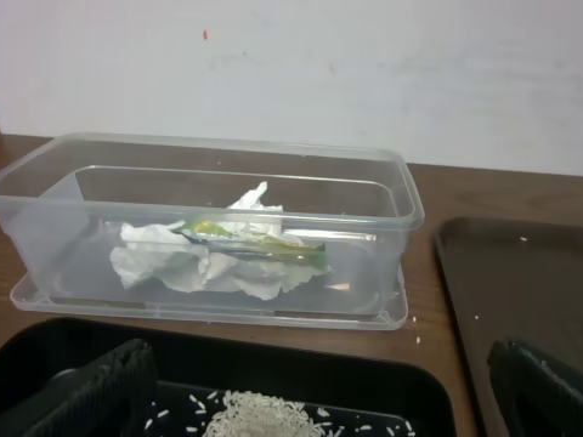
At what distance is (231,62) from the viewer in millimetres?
562

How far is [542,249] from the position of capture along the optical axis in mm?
407

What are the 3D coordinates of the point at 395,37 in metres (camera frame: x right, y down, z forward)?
(0.139, -0.242, 0.515)

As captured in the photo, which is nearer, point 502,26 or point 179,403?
point 179,403

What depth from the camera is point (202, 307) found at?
32.7 cm

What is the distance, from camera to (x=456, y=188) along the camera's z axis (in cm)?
53.0

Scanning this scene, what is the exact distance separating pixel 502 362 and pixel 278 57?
21.01 inches

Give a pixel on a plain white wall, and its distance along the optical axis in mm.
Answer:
[415, 73], 536 mm

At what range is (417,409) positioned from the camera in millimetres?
239

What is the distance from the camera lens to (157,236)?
0.290 metres

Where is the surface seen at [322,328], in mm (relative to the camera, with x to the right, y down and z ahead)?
(25, 88, 316)

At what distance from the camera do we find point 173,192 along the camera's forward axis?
0.419m

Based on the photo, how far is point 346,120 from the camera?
1.914 feet

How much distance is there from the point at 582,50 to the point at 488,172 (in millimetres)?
197

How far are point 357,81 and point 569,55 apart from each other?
0.285 m

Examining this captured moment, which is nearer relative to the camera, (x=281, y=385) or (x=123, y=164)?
(x=281, y=385)

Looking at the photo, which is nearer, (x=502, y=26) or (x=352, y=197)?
(x=352, y=197)

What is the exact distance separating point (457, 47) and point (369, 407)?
0.471 meters
